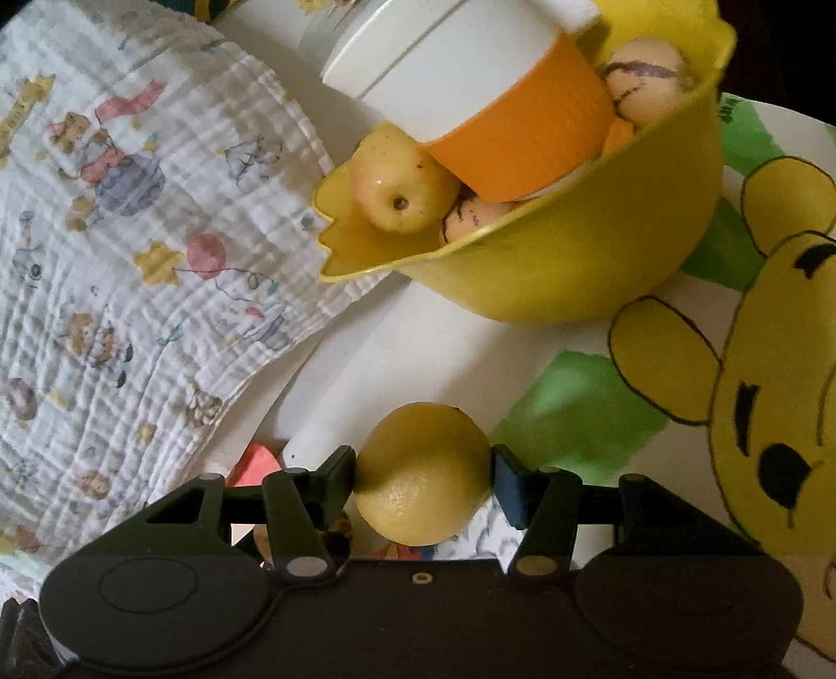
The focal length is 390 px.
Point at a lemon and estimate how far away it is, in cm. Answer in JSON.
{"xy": [422, 477], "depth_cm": 11.7}
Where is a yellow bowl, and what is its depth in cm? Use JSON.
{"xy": [576, 253], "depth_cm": 10.3}
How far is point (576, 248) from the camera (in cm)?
10.1
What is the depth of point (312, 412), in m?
0.297
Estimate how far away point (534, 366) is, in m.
0.182
